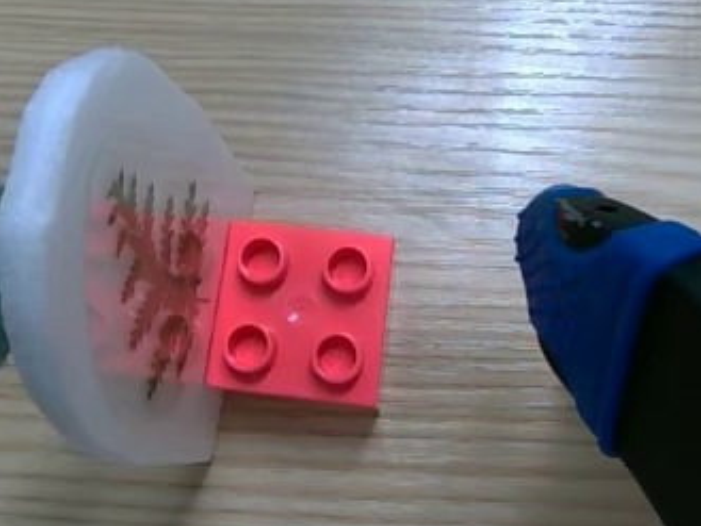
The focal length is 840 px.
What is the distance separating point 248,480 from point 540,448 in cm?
5.9

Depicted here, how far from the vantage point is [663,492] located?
0.336ft

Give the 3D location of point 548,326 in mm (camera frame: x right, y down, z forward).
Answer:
(29, 9, 125)

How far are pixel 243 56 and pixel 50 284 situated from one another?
0.114m

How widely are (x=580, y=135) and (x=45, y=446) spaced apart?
13.2 centimetres

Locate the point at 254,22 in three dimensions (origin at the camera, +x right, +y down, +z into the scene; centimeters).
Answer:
(-2.3, -5.7, 19.4)

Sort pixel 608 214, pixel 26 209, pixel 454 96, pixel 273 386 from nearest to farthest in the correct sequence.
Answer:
pixel 26 209
pixel 608 214
pixel 273 386
pixel 454 96

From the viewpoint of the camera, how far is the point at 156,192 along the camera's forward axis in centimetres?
12.1

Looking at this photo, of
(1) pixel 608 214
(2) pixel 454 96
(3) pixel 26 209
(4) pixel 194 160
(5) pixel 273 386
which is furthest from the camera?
(2) pixel 454 96

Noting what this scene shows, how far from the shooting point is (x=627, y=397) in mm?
108

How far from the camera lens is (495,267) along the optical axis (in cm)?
17.9

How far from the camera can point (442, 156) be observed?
7.27 inches

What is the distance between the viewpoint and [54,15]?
0.196 meters

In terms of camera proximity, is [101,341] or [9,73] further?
[9,73]

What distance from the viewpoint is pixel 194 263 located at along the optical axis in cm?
14.2

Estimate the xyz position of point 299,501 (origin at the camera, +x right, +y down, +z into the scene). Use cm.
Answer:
(-1.0, 4.7, 17.1)

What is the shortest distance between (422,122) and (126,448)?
0.101 m

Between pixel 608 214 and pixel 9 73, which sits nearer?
pixel 608 214

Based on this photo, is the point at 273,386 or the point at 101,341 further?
the point at 273,386

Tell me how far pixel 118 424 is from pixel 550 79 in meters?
0.124

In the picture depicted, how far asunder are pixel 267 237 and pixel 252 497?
54mm

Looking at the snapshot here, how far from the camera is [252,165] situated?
0.186 meters

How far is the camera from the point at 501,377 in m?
0.174
